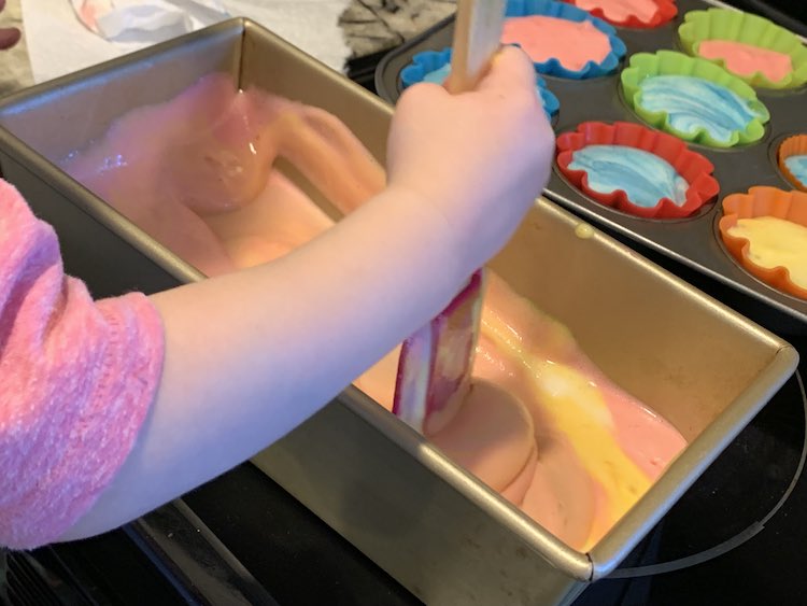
the blue silicone liner at column 444, row 59 distance from the silicone cupcake liner at column 646, row 143 - 9.5 centimetres
depth to the green silicone liner at column 695, row 70 - 62.5 centimetres
the blue silicone liner at column 444, row 59 camera depth - 58.7 centimetres
the green silicone liner at column 695, row 70 long side - 6.9 centimetres
longest extent of the blue silicone liner at column 444, row 59 - 6.7 centimetres
